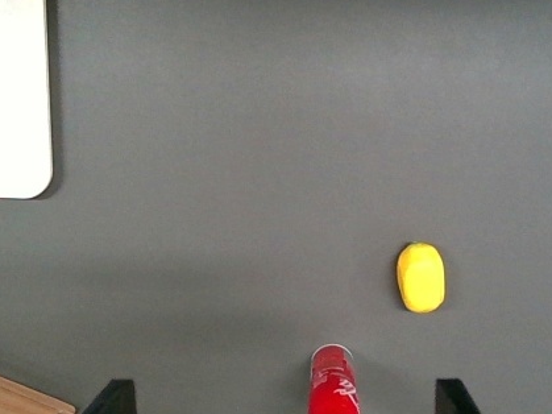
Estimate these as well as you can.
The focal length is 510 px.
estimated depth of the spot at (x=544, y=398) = 60.1 centimeters
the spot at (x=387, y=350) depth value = 60.6 centimeters
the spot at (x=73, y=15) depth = 57.4 centimeters
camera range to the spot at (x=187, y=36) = 56.8 centimeters
